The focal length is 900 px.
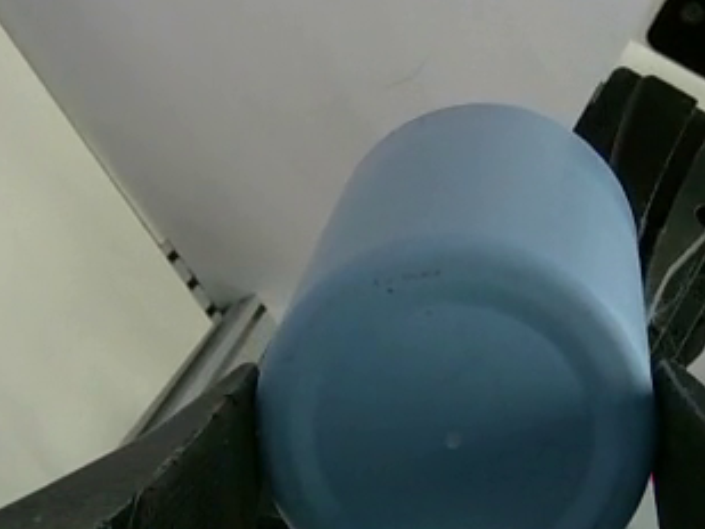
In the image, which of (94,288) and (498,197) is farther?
(94,288)

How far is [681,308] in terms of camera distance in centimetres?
30.1

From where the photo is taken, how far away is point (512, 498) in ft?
0.424

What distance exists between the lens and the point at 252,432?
13.7 centimetres

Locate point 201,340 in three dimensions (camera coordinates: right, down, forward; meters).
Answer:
(-0.124, 0.064, 0.773)

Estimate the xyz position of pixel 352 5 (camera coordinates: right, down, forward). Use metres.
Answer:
(0.001, -0.209, 0.728)

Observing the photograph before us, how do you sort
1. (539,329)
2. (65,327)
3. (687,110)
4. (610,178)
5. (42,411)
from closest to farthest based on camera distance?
1. (539,329)
2. (610,178)
3. (687,110)
4. (42,411)
5. (65,327)

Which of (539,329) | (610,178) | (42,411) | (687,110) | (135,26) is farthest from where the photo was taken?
(135,26)

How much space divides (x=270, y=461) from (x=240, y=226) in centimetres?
70.9

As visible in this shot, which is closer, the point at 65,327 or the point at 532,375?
the point at 532,375

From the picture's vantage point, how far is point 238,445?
0.425 ft

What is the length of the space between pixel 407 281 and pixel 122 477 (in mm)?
45

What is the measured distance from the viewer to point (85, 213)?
0.711m

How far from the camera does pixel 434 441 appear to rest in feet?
0.422

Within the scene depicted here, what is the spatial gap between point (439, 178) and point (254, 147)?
670 millimetres

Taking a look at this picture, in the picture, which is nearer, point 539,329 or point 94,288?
point 539,329

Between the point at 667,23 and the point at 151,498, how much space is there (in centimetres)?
28.4

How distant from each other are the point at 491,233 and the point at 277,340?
3.6cm

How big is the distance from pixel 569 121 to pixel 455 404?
2.098 feet

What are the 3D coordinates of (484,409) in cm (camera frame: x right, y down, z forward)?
(1.9, 2.1, 12.6)

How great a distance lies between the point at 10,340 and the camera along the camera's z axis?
1.958ft

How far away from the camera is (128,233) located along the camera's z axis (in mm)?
748

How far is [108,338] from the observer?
0.675 meters
